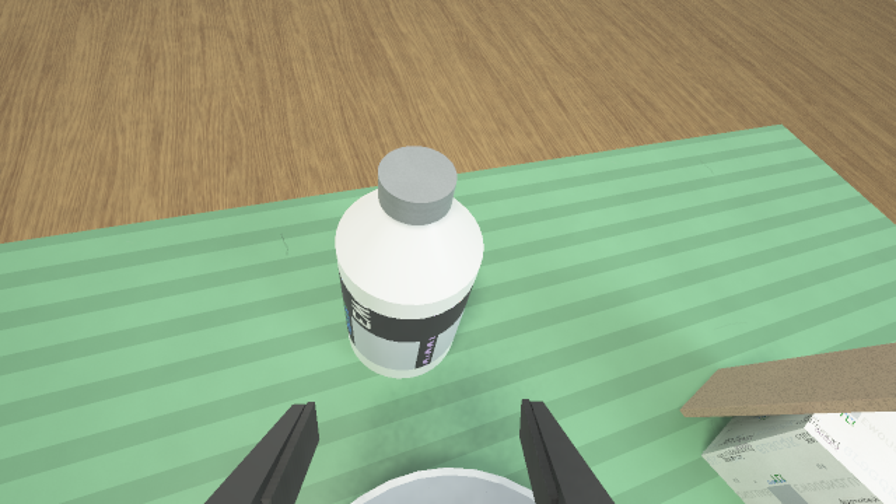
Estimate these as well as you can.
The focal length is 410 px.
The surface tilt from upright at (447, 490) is 30 degrees.
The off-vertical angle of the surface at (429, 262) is 37 degrees.
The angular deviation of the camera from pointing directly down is 36 degrees.
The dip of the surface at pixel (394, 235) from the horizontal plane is 52 degrees.
